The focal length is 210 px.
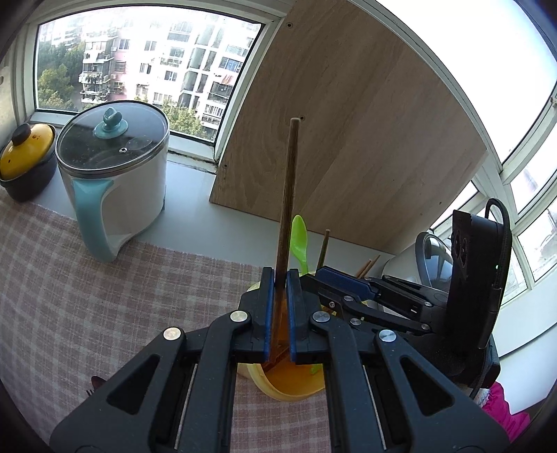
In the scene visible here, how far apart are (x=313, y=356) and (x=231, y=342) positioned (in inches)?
1.20

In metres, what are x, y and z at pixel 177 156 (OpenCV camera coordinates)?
(-0.221, -0.138, 0.417)

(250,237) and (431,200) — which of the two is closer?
(250,237)

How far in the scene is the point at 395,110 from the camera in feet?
0.934

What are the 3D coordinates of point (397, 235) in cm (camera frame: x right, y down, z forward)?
(31.0, 4.0, 50.1)

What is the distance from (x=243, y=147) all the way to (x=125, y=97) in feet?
1.088

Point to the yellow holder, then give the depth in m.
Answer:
(275, 389), 0.131 m

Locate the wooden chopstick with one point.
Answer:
[286, 195]

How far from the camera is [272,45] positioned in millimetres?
217

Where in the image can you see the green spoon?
(299, 240)

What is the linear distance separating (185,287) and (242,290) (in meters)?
0.089

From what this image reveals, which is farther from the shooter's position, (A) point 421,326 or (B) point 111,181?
(B) point 111,181

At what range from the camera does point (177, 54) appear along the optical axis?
282mm

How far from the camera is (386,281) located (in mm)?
172

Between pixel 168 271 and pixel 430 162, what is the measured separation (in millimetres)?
518

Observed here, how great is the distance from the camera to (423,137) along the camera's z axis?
316 millimetres

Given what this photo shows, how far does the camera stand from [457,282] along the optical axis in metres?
0.099

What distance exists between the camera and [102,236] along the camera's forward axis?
0.176 meters

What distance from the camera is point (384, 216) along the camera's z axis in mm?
450
